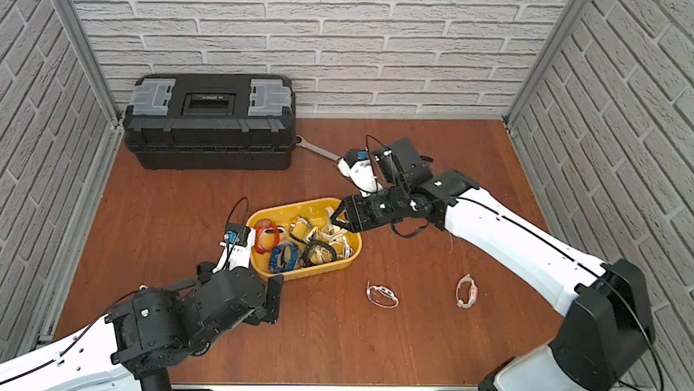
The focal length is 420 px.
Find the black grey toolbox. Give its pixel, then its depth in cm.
(218, 121), 97.8 cm
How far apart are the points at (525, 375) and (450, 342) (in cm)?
26.0
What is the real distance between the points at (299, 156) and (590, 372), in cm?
79.4
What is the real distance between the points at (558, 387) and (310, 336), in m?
0.437
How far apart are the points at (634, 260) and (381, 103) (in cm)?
68.9
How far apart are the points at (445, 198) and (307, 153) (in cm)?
60.0
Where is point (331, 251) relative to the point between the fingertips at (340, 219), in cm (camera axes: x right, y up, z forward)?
-1.0, -8.0, 7.3
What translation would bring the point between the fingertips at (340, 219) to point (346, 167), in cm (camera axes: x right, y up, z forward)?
0.6, 10.4, -5.1
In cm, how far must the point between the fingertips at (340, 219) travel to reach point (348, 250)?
12.4
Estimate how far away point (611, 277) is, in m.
0.458
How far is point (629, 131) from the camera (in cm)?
83.0
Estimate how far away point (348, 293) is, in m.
0.899
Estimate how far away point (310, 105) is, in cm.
125.1
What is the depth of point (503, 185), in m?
1.093
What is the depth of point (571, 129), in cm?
101.1
